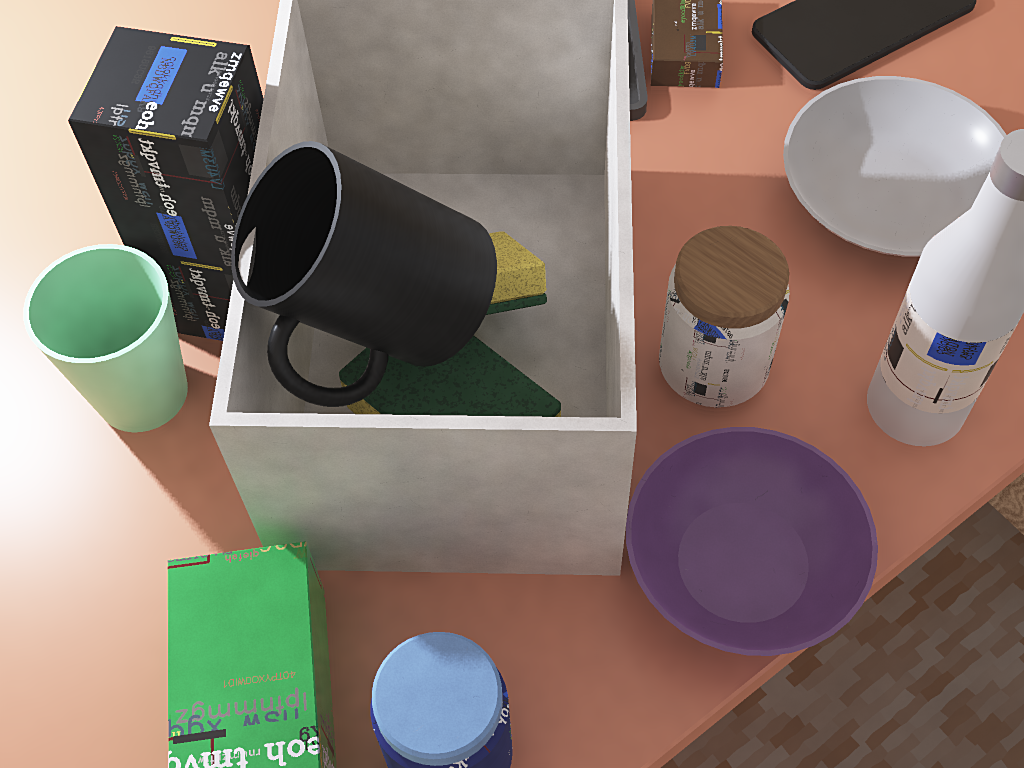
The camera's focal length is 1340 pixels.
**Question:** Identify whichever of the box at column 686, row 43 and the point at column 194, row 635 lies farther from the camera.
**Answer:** The box at column 686, row 43.

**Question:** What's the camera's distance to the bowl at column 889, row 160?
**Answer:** Approximately 91.5 cm.

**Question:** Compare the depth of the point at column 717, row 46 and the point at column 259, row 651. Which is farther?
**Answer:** The point at column 717, row 46.

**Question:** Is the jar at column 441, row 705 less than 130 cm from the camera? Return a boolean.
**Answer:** True

